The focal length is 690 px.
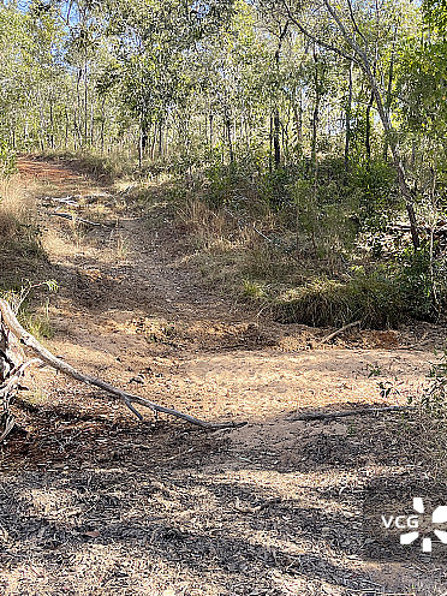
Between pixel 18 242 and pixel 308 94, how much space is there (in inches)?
340

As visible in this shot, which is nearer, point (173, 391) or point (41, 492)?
point (41, 492)

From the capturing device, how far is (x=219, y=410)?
5.65 metres

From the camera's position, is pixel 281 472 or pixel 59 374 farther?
pixel 59 374

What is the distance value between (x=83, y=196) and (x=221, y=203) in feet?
13.2

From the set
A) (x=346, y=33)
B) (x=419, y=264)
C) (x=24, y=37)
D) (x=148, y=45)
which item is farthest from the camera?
(x=24, y=37)

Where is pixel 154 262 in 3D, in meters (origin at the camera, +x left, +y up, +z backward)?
(1.17, 0.61, -11.91)

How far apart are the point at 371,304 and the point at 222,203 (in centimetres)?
627

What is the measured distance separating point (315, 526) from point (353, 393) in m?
2.44

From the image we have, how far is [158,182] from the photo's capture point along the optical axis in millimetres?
18099

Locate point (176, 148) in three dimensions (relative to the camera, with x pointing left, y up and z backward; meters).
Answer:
(1.35, 4.30, -20.02)

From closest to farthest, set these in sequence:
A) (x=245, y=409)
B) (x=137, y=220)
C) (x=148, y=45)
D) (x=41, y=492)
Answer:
(x=41, y=492) → (x=245, y=409) → (x=137, y=220) → (x=148, y=45)

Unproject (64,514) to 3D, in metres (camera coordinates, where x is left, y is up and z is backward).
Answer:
(0.86, -1.18, -3.83)

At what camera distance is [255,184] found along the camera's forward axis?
14.8m

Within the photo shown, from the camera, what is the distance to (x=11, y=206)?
37.8 ft

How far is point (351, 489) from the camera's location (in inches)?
154

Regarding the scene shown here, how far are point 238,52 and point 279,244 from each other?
27.2 feet

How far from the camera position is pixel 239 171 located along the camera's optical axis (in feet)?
50.7

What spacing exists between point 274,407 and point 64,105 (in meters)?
37.9

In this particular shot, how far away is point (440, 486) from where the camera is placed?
12.2ft

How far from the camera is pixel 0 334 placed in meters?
5.14

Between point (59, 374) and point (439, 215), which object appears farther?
point (439, 215)

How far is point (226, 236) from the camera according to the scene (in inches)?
494
